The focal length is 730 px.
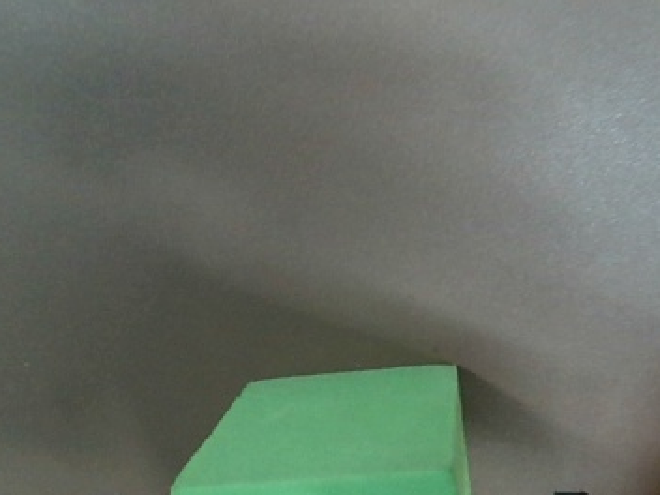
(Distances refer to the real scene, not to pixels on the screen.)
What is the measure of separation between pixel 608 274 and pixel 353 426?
8.0 centimetres

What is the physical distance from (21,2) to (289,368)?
12.0 centimetres

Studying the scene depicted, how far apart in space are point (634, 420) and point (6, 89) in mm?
192

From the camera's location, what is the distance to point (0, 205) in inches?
8.08

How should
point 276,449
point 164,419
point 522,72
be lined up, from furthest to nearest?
point 164,419
point 522,72
point 276,449

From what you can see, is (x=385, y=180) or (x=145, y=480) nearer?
(x=385, y=180)

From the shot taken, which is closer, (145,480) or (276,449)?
(276,449)

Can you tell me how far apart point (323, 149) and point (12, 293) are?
0.318 feet

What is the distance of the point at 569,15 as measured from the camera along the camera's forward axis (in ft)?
0.582

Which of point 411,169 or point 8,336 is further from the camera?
point 8,336

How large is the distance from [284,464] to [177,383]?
66 mm

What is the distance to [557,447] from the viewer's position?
198 mm

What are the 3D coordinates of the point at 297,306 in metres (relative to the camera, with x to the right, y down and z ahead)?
(-0.009, 0.016, 0.200)

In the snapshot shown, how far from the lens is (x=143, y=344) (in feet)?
0.680

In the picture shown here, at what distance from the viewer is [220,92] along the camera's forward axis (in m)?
0.192

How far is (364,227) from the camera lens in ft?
0.636

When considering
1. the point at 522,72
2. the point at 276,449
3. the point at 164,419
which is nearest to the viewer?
the point at 276,449

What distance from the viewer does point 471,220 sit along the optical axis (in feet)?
0.623

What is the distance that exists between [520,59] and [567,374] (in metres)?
0.085

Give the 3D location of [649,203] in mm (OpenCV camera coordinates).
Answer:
(84, -12, 183)

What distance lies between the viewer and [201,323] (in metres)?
0.204

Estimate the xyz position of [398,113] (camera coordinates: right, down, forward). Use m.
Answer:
(0.018, -0.035, 0.187)

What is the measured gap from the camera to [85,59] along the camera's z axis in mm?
195
